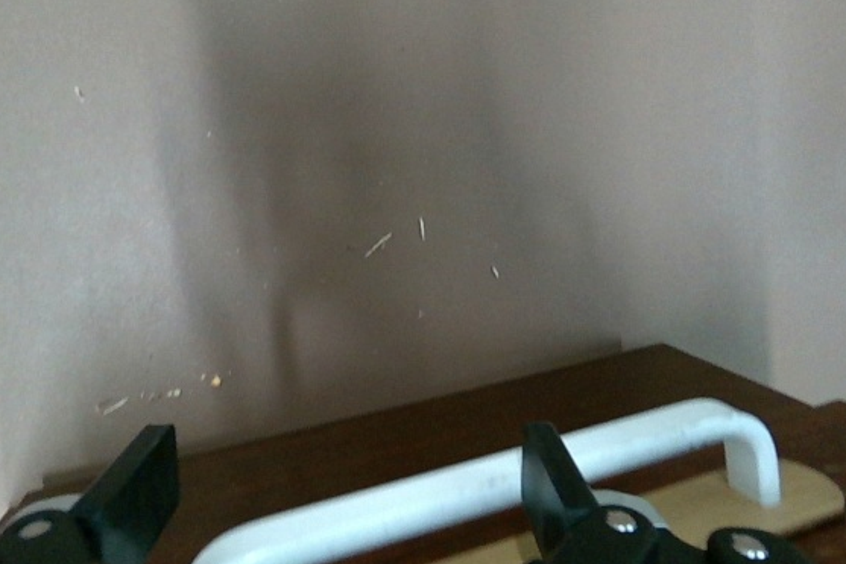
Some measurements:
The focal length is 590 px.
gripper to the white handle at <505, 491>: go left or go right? right
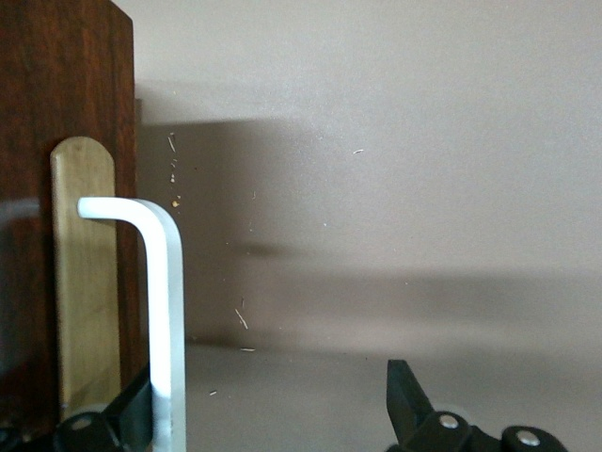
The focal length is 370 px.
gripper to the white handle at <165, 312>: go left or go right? left
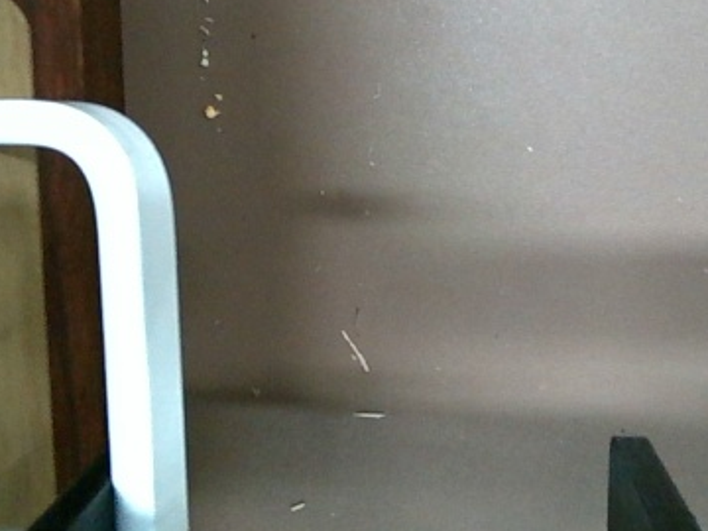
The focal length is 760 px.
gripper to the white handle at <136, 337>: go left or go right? left
